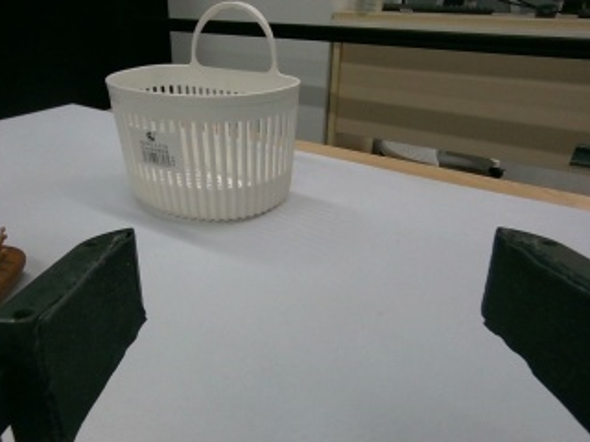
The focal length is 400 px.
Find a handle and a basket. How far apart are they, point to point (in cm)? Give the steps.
Handle: pixel (273, 65), depth ≈ 33.8 cm
Basket: pixel (205, 116), depth ≈ 27.2 cm
Offset across the image ≈ 7.6 cm
Depth offset = 33.8 − 27.2 = 6.6 cm
Straight-line distance = √(offset across the image² + depth offset²) = √(7.6² + 6.6²) = 10.1 cm
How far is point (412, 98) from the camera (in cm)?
136.5
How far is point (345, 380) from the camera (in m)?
0.189
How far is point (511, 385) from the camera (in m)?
0.188
